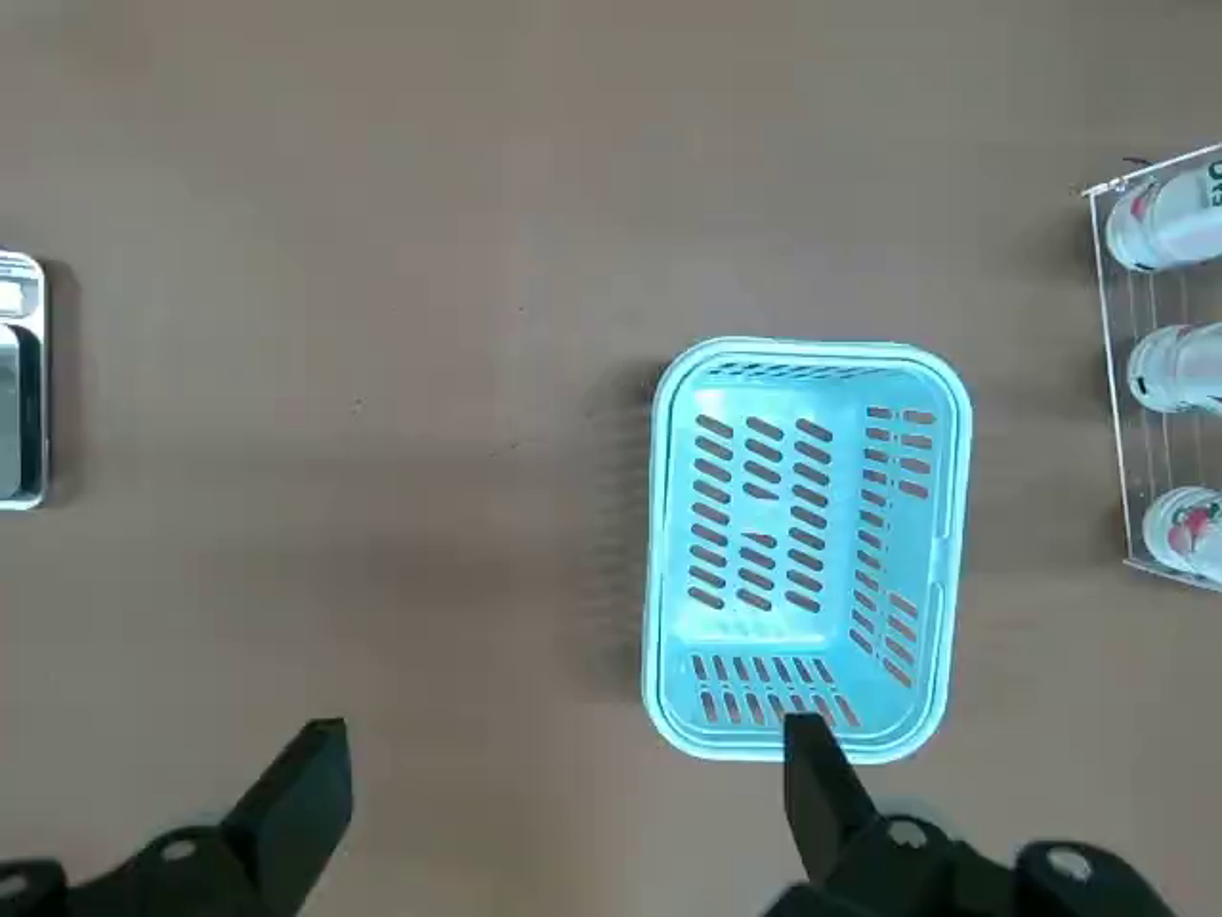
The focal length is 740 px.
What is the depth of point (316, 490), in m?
0.613
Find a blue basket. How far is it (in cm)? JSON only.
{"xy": [808, 476], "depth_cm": 61.6}
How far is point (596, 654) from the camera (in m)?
0.630
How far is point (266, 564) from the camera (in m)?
0.619
